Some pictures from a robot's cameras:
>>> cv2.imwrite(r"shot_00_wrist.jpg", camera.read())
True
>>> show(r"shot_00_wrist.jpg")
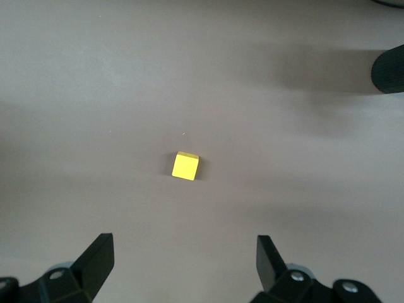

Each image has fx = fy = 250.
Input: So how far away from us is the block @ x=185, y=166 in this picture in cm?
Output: roughly 53.5 cm
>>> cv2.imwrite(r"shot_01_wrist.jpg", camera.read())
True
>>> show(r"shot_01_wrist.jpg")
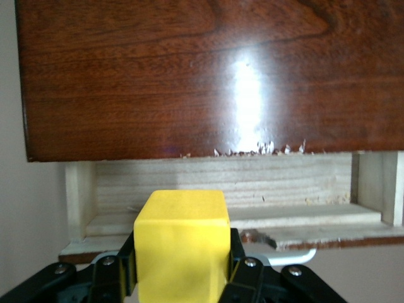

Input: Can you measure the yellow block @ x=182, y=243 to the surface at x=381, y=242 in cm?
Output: roughly 21.1 cm
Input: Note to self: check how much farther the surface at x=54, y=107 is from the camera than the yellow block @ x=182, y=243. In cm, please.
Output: roughly 4.6 cm
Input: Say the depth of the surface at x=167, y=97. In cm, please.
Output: roughly 18.1 cm
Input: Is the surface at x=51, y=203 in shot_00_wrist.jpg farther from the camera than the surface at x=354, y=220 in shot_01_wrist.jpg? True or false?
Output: true
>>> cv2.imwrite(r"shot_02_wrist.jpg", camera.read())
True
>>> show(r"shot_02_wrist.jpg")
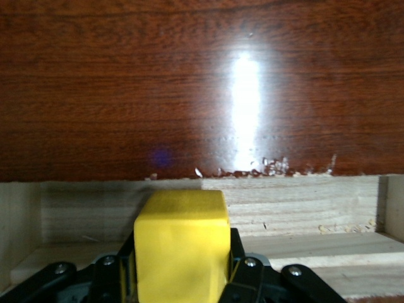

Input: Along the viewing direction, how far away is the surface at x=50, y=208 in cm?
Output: roughly 19.3 cm
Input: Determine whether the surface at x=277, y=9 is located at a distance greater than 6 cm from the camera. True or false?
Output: true
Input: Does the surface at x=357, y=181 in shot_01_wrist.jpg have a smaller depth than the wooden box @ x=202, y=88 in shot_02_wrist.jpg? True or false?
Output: false
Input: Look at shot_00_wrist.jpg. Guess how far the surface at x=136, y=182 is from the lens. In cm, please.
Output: roughly 59.6 cm
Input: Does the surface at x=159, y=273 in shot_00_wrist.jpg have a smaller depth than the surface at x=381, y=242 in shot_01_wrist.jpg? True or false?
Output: false
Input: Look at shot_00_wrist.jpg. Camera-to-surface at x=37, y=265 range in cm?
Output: roughly 63.2 cm
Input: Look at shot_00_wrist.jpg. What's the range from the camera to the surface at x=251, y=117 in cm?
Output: roughly 57.0 cm
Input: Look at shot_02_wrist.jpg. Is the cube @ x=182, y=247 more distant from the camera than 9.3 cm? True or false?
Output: true
